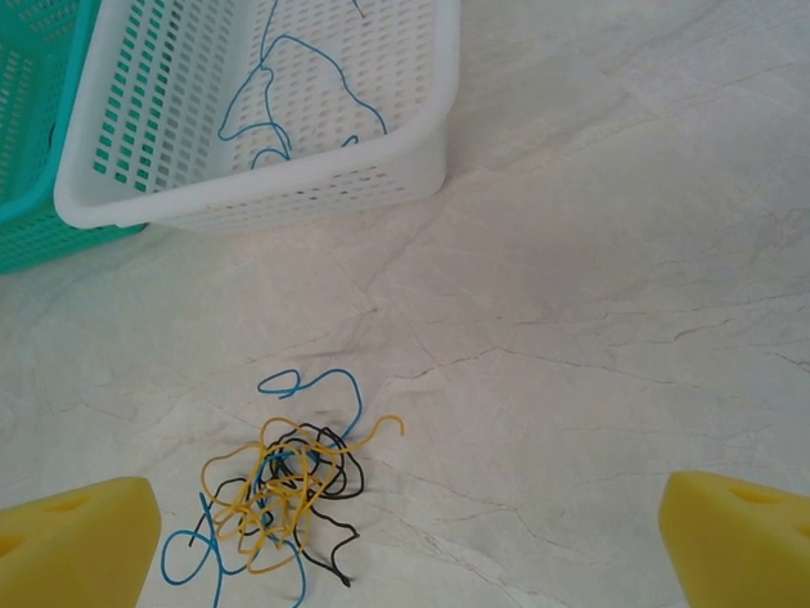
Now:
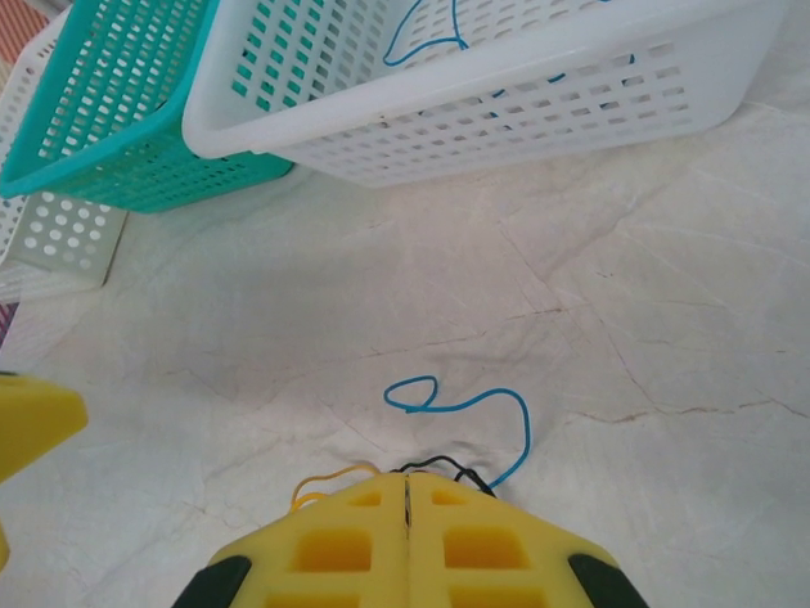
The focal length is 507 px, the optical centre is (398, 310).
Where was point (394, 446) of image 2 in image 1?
[273, 425]
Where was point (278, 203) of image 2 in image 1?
[151, 251]
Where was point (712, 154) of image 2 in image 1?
[456, 199]
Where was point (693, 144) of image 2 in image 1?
[445, 192]
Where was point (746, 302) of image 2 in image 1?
[480, 290]
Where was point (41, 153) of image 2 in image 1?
out of view
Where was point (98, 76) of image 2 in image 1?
out of view
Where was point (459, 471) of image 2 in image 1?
[318, 432]
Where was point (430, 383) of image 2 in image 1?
[292, 375]
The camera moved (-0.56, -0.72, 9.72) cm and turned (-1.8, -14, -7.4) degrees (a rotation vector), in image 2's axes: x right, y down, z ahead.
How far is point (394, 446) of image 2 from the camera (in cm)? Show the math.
Match in image 1: (273, 425)
Lens distortion: small
Without the rotation = (273, 425) rotated by (1.8, 14, 7.4) degrees = (387, 396)
Disparity in y = 396 − 446 = -50 px
Pixels from centre = 396 − 310 = 86 px
Depth = (focal length × move down − pixels from centre × move ahead) ÷ disparity = (507 × (-0.72) − 86 × 9.72) ÷ (-50) = (-365.04 − 835.92) ÷ (-50) = -1200.96 ÷ (-50) = 24.0 cm
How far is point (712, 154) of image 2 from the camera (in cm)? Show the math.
Match in image 1: (456, 199)
Lens distortion: small
Without the rotation = (456, 199) rotated by (1.8, 14, 7.4) degrees = (605, 192)
Disparity in x = 605 − 712 = -107 px
Pixels from centre = 605 − 398 = 207 px
Depth = (focal length × move right − pixels from centre × move ahead) ÷ disparity = (507 × (-0.56) − 207 × 9.72) ÷ (-107) = (-283.92 − 2012.04) ÷ (-107) = -2295.96 ÷ (-107) = 21.5 cm
